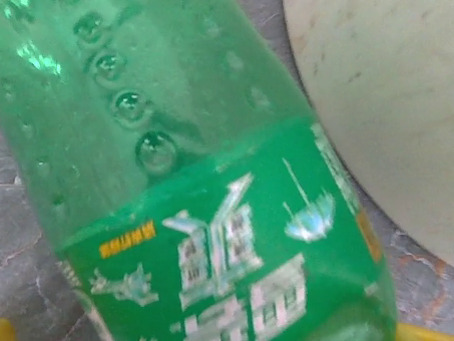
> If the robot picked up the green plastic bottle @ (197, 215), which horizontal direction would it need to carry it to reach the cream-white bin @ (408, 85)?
right
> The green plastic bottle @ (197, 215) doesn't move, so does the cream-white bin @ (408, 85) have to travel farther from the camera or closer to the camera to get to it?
closer
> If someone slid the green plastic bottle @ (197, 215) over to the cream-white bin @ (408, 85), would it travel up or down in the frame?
up
